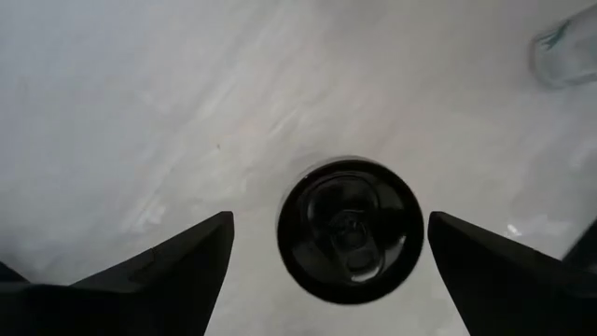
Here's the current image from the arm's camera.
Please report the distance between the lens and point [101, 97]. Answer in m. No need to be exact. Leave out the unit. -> 0.26
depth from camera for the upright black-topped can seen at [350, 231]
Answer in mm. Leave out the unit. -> 111
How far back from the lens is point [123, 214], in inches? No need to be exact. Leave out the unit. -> 10
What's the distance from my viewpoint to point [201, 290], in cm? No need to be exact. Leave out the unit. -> 8
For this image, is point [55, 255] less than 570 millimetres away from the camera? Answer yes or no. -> Yes
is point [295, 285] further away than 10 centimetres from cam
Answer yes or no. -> Yes
